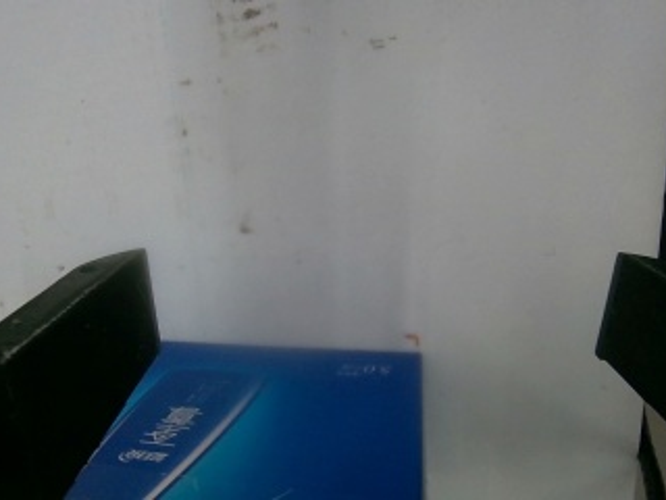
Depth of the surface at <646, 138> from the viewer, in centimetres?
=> 25.6cm
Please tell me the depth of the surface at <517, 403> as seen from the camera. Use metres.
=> 0.302m
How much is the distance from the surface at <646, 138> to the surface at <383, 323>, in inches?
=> 7.5in
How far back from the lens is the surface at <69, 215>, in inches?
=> 13.1in
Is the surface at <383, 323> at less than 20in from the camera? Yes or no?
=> yes
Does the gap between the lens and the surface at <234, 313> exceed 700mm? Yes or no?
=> no
